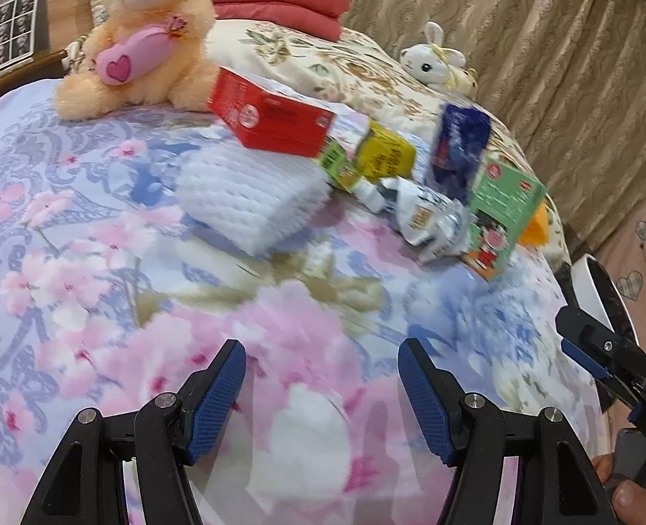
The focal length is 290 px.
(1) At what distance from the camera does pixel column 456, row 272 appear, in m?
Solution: 0.198 meters
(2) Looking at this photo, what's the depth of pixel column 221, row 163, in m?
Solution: 0.132 meters
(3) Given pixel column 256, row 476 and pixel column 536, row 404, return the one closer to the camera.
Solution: Pixel column 256, row 476
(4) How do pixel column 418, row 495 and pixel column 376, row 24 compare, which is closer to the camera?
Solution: Pixel column 418, row 495
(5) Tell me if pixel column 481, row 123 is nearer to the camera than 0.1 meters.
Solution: No
